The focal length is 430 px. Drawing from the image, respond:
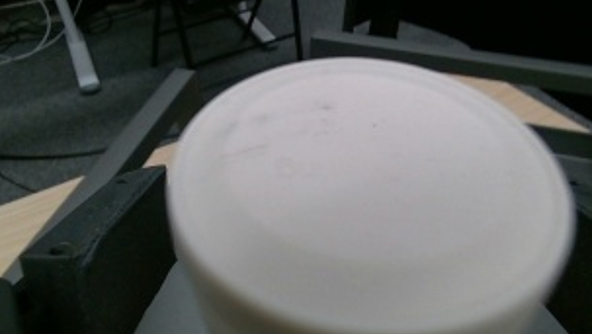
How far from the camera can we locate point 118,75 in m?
2.092

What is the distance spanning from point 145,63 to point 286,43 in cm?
74.4

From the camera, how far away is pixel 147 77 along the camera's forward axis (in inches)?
82.31

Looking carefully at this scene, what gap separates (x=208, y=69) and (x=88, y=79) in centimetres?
55.0

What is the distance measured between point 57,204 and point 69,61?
2.096 metres

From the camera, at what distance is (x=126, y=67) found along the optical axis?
215.6 cm

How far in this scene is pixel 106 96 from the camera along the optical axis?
1.957 metres

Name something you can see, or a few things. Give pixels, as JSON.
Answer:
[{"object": "white lid", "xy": [366, 208]}]

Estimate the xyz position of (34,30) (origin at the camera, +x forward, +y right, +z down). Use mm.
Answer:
(2306, -1419, -742)

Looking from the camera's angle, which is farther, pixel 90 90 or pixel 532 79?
pixel 90 90

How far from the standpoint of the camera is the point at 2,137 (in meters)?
1.718

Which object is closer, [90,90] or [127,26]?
[90,90]

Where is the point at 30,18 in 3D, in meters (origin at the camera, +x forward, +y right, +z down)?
(2.356, -1.471, -0.823)

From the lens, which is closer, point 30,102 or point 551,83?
point 551,83

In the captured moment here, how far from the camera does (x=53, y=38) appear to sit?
2.312m

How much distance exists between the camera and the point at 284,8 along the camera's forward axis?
263.8 centimetres

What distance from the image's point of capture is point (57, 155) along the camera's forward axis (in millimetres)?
1648

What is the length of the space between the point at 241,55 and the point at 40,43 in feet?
3.567
